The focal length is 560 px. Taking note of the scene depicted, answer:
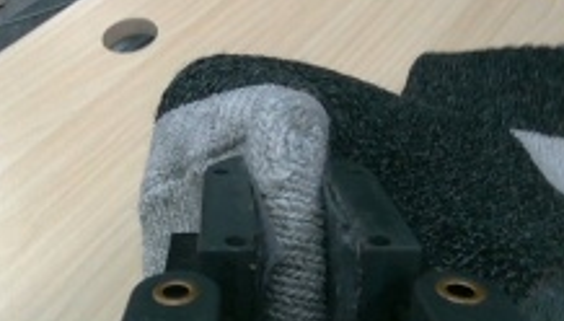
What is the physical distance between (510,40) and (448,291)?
16.96 inches

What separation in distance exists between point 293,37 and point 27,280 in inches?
10.92

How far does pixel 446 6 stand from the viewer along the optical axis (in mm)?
489

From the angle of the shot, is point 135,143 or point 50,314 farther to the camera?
point 135,143

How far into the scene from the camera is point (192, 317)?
6.5 centimetres

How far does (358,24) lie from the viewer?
477mm

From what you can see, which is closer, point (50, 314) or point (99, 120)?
point (50, 314)

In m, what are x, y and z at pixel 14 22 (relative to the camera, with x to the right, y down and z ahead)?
(-0.757, -0.392, 1.531)

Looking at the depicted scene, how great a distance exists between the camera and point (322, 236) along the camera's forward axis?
0.091 m

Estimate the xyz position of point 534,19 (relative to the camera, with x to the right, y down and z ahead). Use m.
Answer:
(0.204, -0.115, 0.473)

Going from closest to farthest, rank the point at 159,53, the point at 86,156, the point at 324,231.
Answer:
the point at 324,231
the point at 86,156
the point at 159,53

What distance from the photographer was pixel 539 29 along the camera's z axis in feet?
1.528

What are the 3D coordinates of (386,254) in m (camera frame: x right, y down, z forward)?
(0.014, 0.013, 0.077)

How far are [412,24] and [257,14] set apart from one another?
0.431ft

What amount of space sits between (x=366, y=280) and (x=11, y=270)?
1.047 ft

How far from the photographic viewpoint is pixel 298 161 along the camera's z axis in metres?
0.096

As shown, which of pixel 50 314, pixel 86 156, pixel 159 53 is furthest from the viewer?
pixel 159 53

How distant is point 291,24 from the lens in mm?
481

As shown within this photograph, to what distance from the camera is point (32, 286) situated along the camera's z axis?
329 mm

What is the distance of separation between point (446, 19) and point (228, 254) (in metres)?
0.447

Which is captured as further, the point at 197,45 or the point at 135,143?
the point at 197,45

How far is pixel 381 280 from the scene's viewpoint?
7.7cm

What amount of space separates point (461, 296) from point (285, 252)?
2.8 centimetres
